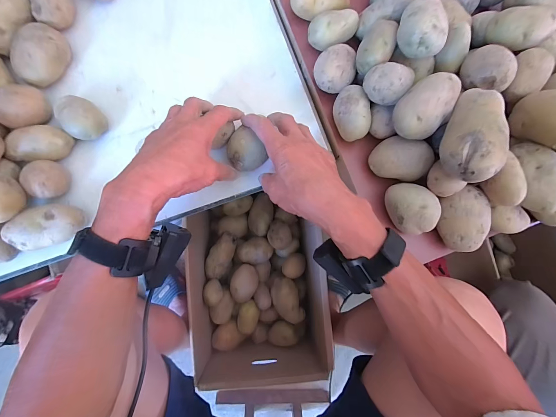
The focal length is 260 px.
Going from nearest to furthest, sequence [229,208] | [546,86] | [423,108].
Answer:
[423,108], [546,86], [229,208]

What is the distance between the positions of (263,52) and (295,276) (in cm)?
46.4

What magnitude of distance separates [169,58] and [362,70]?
290 millimetres

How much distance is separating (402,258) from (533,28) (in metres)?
0.360

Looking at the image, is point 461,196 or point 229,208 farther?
point 229,208

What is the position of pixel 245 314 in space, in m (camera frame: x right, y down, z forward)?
(-0.078, 0.254, 0.637)

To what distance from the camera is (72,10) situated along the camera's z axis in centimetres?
39.3

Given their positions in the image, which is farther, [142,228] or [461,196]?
[461,196]

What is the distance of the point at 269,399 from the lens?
0.702 m

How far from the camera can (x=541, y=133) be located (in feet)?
1.046

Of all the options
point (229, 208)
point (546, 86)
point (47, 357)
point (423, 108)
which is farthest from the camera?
point (229, 208)

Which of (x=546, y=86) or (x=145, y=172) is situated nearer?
(x=145, y=172)

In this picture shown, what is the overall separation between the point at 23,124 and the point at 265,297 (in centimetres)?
52.6

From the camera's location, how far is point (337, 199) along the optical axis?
0.879ft

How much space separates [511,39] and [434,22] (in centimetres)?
13.6

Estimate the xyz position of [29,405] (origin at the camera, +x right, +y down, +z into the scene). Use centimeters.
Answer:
(-19.6, 15.5, 20.8)

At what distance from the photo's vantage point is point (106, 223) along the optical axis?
24.2 centimetres

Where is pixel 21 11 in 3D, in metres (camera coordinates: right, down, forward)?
(-0.351, -0.270, 0.363)

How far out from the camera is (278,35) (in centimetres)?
42.0

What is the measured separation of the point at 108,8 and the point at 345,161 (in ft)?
1.417

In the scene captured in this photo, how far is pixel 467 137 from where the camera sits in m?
0.287

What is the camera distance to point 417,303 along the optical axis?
0.250m

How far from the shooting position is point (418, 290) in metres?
0.250
